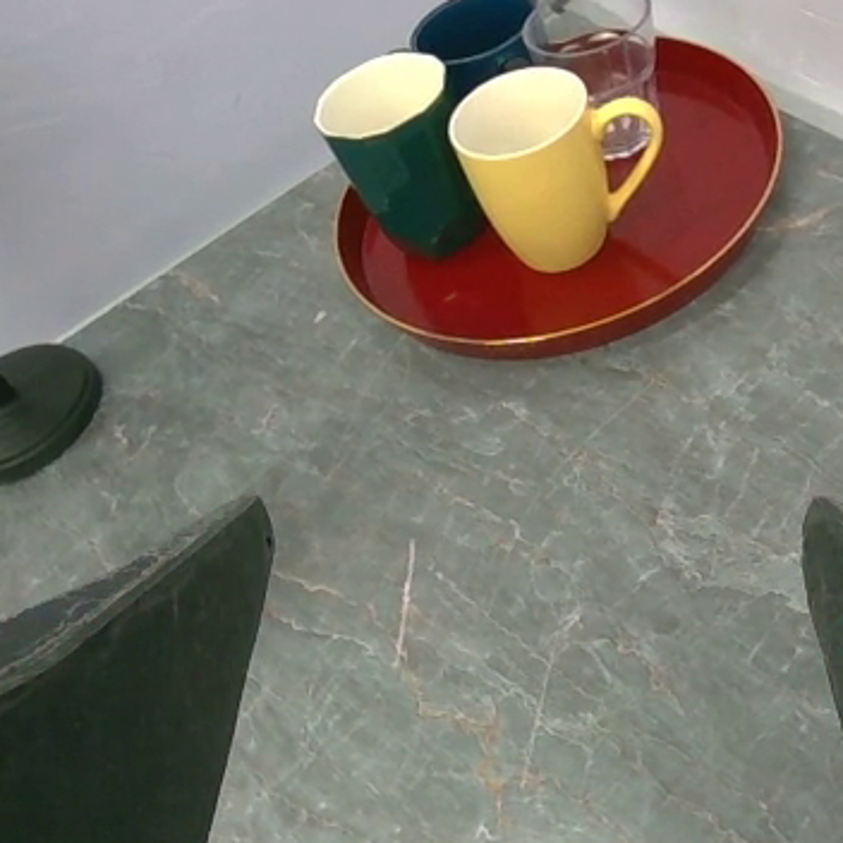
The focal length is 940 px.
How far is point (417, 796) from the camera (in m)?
0.412
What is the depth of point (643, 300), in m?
0.553
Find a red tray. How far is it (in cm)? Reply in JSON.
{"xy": [470, 305], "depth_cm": 58.9}
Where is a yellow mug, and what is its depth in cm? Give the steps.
Pixel: (530, 128)
Endpoints: (460, 102), (623, 207)
Size in pixels = √((623 − 460)² + (207 − 102)²) = 194 px
Physical size ≈ 11.4 cm
Distance from the camera = focal length × physical size / size in pixels = 940 × 11.4 / 194 = 55.2 cm
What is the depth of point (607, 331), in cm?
53.0
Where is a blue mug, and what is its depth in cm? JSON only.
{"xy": [470, 32], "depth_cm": 65.8}
